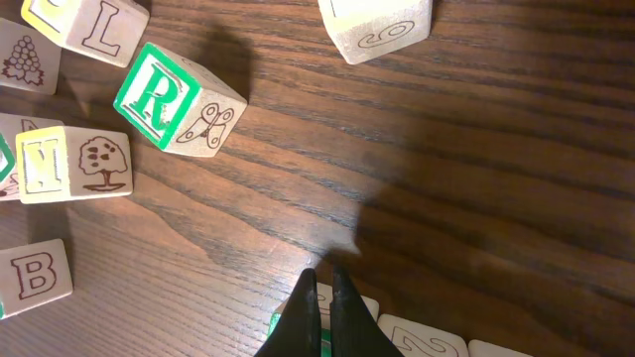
- How far to the left or right of where the gripper is pointing is the yellow block at (x=41, y=144) in mm?
- Left by 112 mm
- Let me know the depth of the yellow-faced wooden cube at (x=73, y=159). Use mm.
- 129 mm
- Q: in the end effector's frame, how should the end effector translate to align with the yellow-faced wooden cube at (x=73, y=159) in mm?
- Left by 98 mm; up by 24 mm
